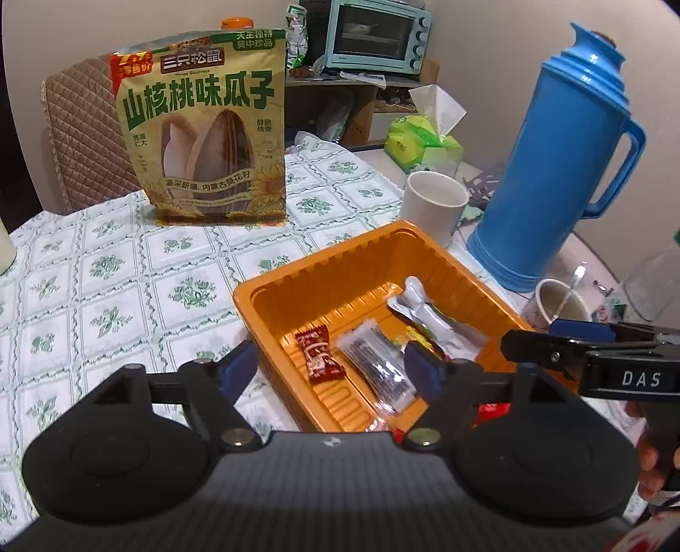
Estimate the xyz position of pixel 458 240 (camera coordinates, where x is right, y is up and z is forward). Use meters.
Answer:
(0.190, 0.042, 0.449)

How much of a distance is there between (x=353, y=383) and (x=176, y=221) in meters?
0.315

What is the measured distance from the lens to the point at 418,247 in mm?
333

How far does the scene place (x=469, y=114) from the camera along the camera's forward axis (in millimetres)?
1021

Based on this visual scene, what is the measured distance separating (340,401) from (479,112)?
1131mm

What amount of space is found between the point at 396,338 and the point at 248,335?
145 mm

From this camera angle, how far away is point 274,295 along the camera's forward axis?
0.267m

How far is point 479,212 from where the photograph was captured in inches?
19.02

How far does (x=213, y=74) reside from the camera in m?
0.255

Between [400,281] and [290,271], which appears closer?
[290,271]

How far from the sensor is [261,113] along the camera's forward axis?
29.8 cm

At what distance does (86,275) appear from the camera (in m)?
0.310

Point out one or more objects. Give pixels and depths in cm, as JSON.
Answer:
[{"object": "dark red wrapped candy", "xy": [317, 353], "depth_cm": 27.4}, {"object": "green-patterned tablecloth", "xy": [106, 276], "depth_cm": 31.5}, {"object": "tall yellow-green sunflower seed bag", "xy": [203, 140], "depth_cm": 30.5}]

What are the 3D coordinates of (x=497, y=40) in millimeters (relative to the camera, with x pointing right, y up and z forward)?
(565, 780, 761)

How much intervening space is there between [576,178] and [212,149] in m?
0.412

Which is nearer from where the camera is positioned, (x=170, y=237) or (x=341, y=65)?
(x=170, y=237)

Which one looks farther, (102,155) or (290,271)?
(102,155)

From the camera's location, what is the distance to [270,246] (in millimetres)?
383
